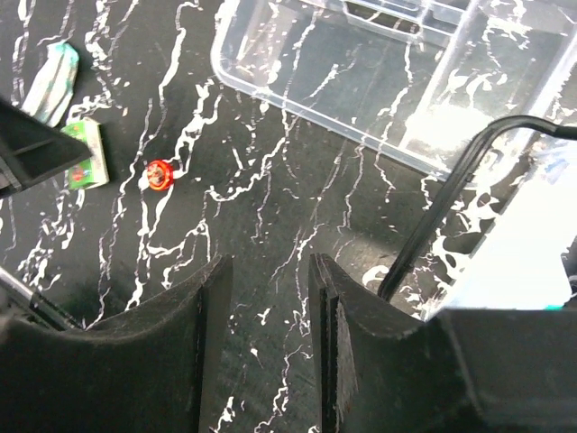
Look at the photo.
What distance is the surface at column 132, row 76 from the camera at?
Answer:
30.8 centimetres from the camera.
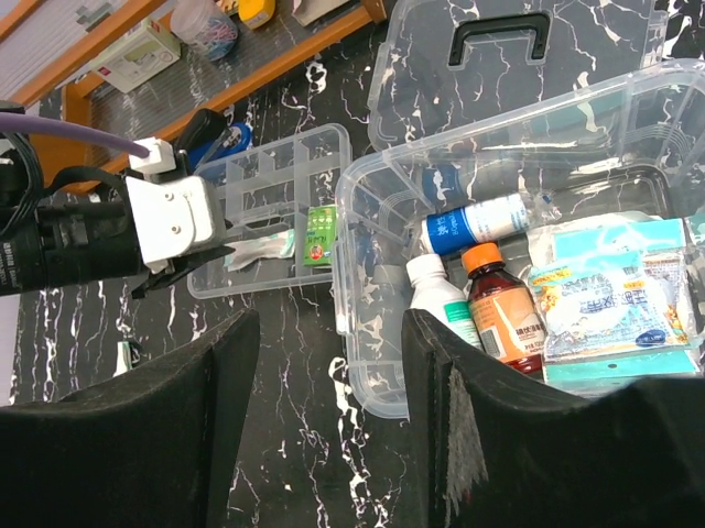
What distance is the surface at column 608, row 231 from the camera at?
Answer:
29.3 centimetres from the camera.
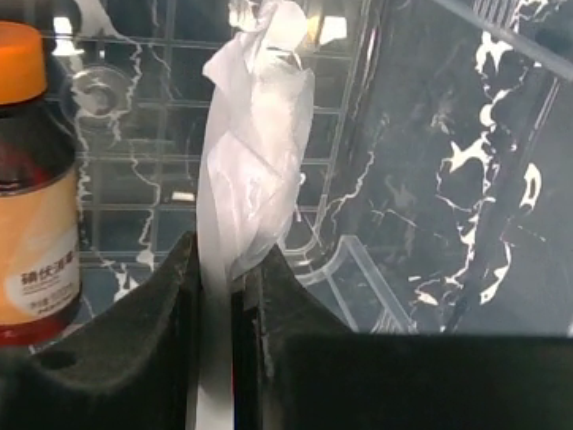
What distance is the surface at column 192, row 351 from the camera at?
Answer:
10.1 centimetres from the camera.
